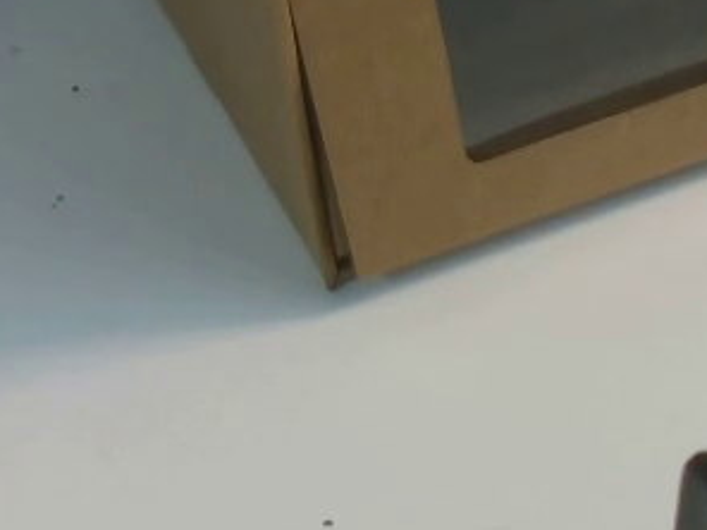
depth of point (275,473)	421mm.
measured depth of point (562,96)	472mm.
depth at point (407,15)	433mm.
line length point (194,313) to point (407,15)	125mm.
point (357,469) depth estimate	419mm.
point (82,411) distance from lens	453mm.
